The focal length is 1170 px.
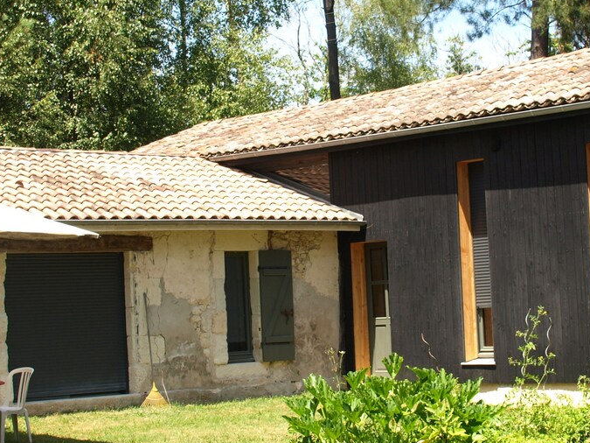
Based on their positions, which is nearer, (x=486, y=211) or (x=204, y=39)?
(x=486, y=211)

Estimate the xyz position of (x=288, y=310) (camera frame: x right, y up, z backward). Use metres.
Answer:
(-0.10, -1.25, -16.54)

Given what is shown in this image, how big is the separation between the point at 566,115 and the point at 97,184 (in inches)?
252

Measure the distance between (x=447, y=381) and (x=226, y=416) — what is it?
4904 millimetres

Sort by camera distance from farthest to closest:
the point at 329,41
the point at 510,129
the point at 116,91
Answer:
the point at 329,41 → the point at 116,91 → the point at 510,129

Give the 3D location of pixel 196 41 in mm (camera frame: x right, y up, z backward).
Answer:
(-2511, 4576, -29857)

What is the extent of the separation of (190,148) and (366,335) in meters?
5.00

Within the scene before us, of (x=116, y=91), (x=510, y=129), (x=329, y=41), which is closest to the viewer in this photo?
(x=510, y=129)

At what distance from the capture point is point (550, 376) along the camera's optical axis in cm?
1403

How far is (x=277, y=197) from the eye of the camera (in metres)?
16.9

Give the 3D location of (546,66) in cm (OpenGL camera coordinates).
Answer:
(353, 216, -1621)

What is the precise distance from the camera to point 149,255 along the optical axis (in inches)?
607

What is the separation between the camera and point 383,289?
1684cm

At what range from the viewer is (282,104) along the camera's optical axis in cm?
3221

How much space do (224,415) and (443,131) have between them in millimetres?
4647

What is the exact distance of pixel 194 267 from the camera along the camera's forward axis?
1570 cm

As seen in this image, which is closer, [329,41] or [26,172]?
[26,172]

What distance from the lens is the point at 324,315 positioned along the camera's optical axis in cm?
1690

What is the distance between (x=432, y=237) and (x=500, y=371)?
6.77 ft

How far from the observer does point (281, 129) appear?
61.7 ft

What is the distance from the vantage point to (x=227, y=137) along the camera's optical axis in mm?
19922

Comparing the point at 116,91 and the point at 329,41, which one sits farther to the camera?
the point at 329,41

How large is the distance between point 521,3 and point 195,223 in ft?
45.7
